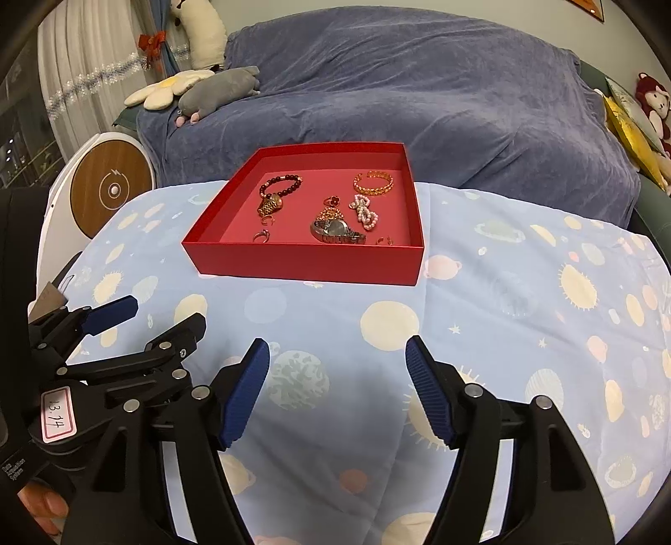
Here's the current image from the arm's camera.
Estimate the camera's range to point 131,171. (in cm) Return JSON.
=> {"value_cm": 80.4}
Depth comparison between point 385,329 and point 214,403: which is farther? Return JSON.
=> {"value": "point 385,329"}
depth of point 421,113
(in cm) Return JSON.
=> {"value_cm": 65.2}
how far between point 214,403 and point 421,113
(in cm) Return JSON.
=> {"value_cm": 84.2}
Give me the direct distance from point 459,86 to point 356,257. (in cm) Return JSON.
=> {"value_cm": 107.2}
Point 385,329 is how far from point 131,171 (cm)? Return JSON.
=> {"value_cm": 121.8}
nearer the camera? point 459,86 or point 356,257
Return JSON.
=> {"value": "point 356,257"}
Check whether the distance from the camera to point 185,270 is below 68 centimeters. Return JSON.
=> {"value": true}
